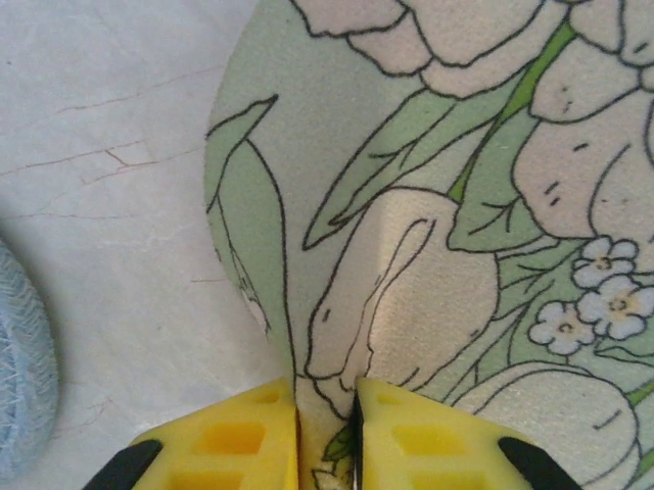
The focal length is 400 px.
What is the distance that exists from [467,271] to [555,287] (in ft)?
0.065

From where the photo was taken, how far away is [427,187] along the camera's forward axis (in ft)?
0.258

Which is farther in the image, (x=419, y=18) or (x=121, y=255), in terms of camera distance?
(x=121, y=255)

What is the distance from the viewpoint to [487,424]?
0.067 meters

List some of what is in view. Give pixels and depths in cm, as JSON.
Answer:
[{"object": "floral coaster", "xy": [439, 204], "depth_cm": 8.0}]

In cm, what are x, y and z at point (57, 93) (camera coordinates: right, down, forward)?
(-5.4, -3.1, 8.1)

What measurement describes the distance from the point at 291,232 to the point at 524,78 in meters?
0.050

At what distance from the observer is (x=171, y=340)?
3.76 inches

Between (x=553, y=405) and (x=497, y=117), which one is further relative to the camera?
(x=553, y=405)

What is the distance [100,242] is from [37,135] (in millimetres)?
25

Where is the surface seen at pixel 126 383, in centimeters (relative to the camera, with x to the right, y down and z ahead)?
(-5.0, 3.5, 10.1)

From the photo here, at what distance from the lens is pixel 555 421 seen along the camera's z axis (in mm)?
98

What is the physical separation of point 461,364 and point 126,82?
9.3 cm

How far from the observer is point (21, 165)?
0.086 metres

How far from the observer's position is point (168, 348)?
0.096 meters

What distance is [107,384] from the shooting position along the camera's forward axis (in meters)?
0.101

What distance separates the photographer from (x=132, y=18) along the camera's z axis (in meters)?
0.075
